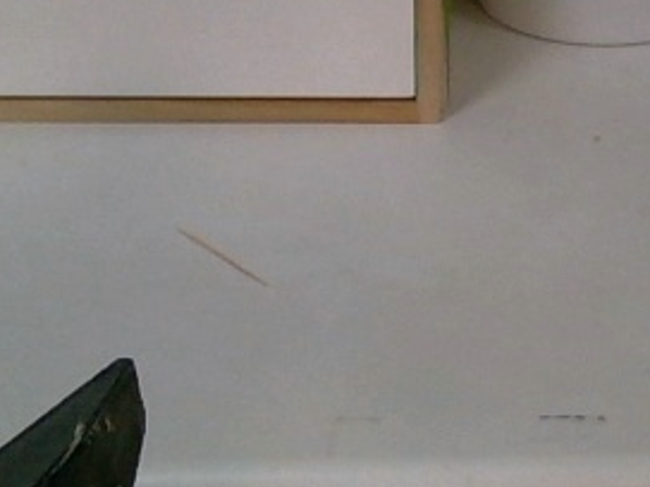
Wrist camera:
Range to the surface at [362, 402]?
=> Relative to the camera, the surface at [362, 402] sits at a depth of 314 mm.
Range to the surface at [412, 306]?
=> Relative to the camera, the surface at [412, 306] sits at a depth of 352 mm.
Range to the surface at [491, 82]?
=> Relative to the camera, the surface at [491, 82] sits at a depth of 494 mm.
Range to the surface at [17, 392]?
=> Relative to the camera, the surface at [17, 392] sits at a depth of 332 mm.
